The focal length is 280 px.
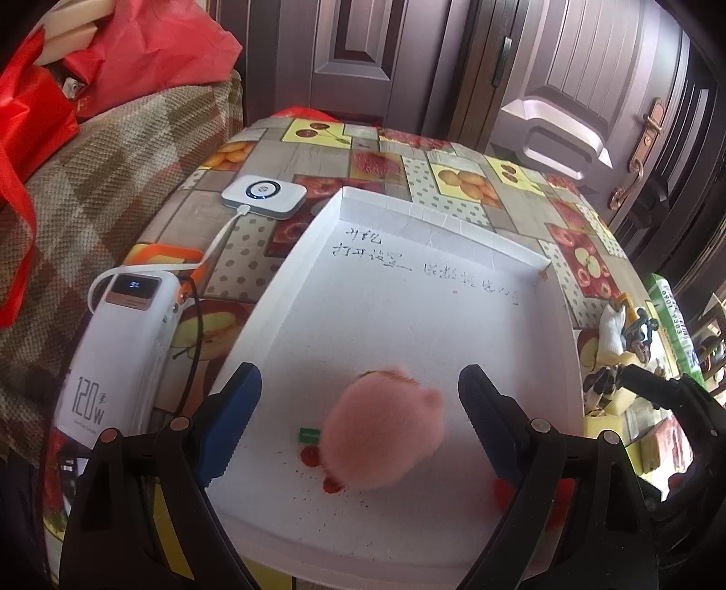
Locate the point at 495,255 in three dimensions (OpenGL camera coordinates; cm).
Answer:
(15.0, 4.6, -28.0)

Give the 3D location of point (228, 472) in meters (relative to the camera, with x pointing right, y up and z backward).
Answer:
(-0.084, -0.113, -0.140)

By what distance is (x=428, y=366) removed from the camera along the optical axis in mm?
209

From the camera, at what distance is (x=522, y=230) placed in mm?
367

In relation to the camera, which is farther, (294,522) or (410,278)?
(410,278)

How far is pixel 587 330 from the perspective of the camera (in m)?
0.265

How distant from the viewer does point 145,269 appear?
17.8 cm

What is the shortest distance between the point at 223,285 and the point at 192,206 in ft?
0.460

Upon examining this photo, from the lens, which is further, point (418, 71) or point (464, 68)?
point (418, 71)

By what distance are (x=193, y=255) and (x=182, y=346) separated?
0.099m

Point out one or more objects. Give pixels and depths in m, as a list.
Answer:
- desk (454, 182): 0.410 m
- little green tag (310, 435): 0.165 m
- white power bank (123, 363): 0.135 m
- white tray (291, 291): 0.217 m
- pink plush toy (386, 436): 0.137 m

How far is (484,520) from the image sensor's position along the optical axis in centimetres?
13.5

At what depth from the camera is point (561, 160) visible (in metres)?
0.678

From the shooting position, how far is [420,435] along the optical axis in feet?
0.453

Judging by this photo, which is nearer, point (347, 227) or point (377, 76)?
point (347, 227)

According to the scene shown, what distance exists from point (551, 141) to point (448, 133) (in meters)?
0.408

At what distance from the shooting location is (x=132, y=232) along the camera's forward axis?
323 mm

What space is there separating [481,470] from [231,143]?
55.6 centimetres
